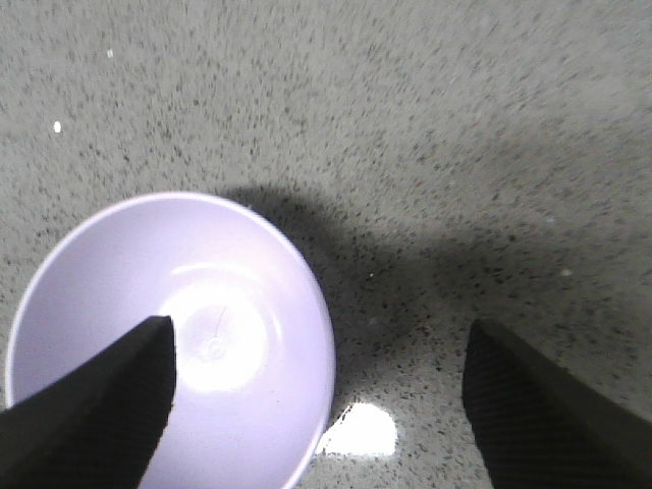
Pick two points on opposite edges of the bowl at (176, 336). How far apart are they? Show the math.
True size ≈ 13.0 cm
Opposite edges: (47, 256), (323, 428)
Size in the image = √((323 − 47)² + (428 − 256)²) = 325 px
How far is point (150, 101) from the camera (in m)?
0.276
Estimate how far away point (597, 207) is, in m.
0.230
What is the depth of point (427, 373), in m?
0.230
